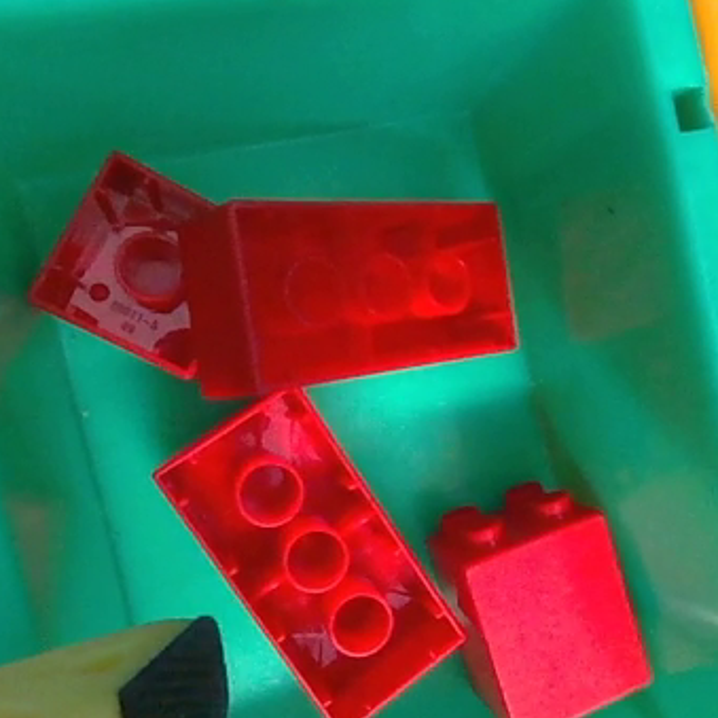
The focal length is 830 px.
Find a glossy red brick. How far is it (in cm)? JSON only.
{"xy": [310, 293], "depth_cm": 14.2}
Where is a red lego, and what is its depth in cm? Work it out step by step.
Pixel: (276, 505)
Edge pixels: (222, 426), (408, 685)
Size in pixels = √((408 - 222)² + (685 - 426)²) = 319 px
Actual size ≈ 6.3 cm
Distance from the camera = focal length × actual size / size in pixels = 830 × 6.3 / 319 = 16.4 cm
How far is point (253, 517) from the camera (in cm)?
15.6
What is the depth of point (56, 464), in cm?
13.5
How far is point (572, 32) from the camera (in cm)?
14.0
